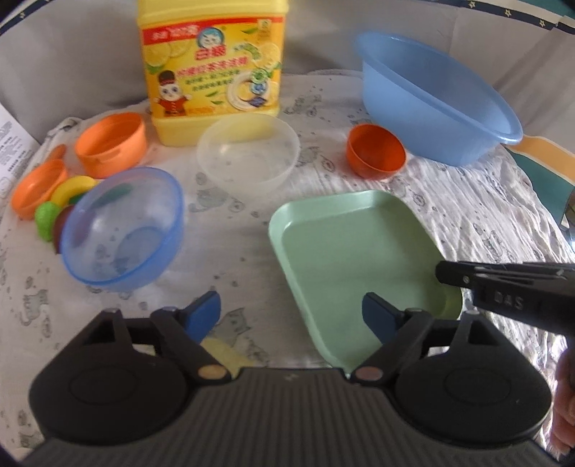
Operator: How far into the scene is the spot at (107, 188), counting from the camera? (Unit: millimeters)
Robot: 184 millimetres
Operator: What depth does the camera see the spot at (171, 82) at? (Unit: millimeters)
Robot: 220 millimetres
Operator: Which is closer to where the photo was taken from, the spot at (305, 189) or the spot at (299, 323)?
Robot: the spot at (299, 323)
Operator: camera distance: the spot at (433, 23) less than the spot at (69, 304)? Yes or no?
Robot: no
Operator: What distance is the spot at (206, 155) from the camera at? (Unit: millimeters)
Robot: 227 millimetres
